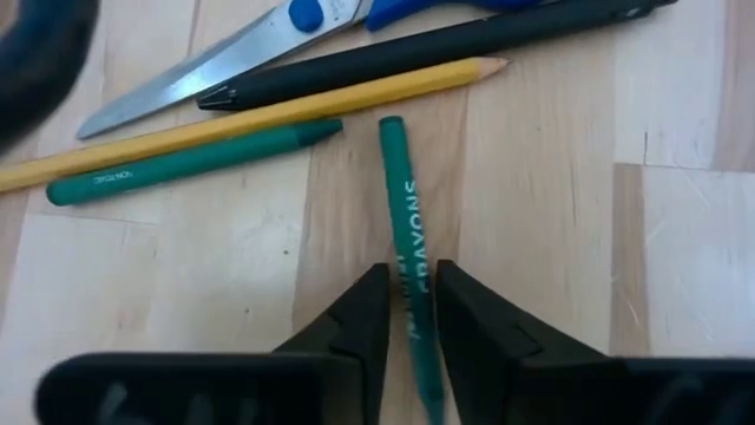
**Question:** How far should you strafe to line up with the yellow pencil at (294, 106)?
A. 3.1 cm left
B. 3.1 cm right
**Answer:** A

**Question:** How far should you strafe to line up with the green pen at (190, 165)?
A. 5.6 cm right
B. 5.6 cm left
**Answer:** B

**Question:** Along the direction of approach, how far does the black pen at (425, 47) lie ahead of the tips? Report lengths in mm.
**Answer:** 6 mm

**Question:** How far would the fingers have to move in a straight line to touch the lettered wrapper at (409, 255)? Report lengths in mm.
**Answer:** 23 mm

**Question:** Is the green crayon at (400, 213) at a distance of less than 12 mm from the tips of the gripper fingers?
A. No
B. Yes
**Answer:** A

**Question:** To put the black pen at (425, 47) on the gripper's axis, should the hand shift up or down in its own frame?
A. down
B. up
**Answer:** B

